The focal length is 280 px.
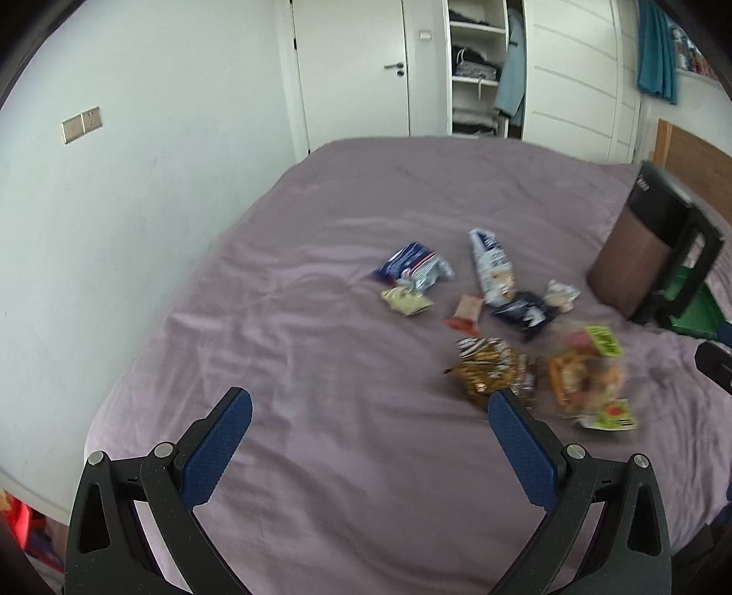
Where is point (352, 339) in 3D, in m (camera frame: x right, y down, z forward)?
(-0.019, 0.036, 0.328)

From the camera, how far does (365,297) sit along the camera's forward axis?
0.38 meters

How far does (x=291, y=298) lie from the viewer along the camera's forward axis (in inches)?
15.66

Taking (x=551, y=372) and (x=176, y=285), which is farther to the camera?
(x=176, y=285)

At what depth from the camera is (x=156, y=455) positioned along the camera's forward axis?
56mm

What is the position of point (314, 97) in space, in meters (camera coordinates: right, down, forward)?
(-0.416, -1.632, 1.694)

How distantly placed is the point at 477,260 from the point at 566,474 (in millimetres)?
397

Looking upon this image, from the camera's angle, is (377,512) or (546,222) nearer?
(377,512)

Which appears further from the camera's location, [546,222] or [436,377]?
[546,222]

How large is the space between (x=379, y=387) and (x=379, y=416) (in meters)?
0.03

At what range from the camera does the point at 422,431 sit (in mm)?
239

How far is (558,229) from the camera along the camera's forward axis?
0.48 metres

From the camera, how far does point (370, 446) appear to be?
0.769ft

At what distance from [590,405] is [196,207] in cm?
141.0

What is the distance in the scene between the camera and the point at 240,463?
0.22 metres

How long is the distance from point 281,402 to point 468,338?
0.22m

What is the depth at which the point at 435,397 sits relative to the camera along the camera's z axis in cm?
26.5
